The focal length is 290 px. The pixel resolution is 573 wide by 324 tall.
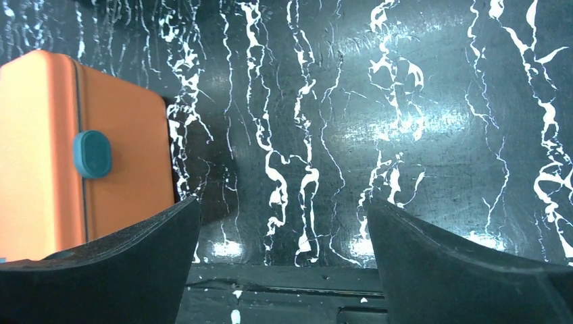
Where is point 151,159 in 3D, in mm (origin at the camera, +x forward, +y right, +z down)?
(367, -171, -7)

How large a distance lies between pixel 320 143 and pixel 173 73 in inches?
9.33

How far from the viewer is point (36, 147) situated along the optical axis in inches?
10.35

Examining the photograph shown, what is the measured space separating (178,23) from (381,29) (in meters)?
0.280

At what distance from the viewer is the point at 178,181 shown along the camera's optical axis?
397 mm

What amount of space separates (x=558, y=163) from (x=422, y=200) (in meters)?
0.112

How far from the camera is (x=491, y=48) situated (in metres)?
0.270

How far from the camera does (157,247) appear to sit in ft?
0.326

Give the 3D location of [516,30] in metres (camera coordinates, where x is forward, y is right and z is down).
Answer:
(0.263, 0.209, -0.123)

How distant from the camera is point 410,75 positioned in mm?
295

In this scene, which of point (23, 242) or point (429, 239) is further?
point (23, 242)

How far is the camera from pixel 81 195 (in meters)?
0.274

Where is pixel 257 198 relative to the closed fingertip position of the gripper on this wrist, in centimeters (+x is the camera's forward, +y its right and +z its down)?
(20.2, -3.4, 2.1)

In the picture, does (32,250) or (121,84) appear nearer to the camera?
(32,250)

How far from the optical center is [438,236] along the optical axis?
0.307ft

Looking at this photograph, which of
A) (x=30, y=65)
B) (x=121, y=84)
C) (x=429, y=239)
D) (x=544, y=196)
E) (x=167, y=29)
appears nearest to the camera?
(x=429, y=239)

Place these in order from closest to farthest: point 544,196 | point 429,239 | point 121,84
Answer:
point 429,239 → point 544,196 → point 121,84

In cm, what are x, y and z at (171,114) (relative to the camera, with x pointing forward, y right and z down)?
(40.6, -16.0, -7.0)

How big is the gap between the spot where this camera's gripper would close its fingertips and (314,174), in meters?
0.181

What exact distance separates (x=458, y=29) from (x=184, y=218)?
30.3cm

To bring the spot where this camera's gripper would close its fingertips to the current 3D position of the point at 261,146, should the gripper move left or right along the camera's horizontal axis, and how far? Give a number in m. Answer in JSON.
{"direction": "left", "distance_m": 0.029}

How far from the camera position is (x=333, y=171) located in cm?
31.9

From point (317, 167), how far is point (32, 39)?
0.598m

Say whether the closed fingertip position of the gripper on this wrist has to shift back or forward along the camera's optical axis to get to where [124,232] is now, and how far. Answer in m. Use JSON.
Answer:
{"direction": "back", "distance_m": 0.053}

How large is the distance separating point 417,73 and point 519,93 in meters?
0.088

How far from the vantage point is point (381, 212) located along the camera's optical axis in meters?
0.128

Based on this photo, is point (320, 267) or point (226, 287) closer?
point (320, 267)
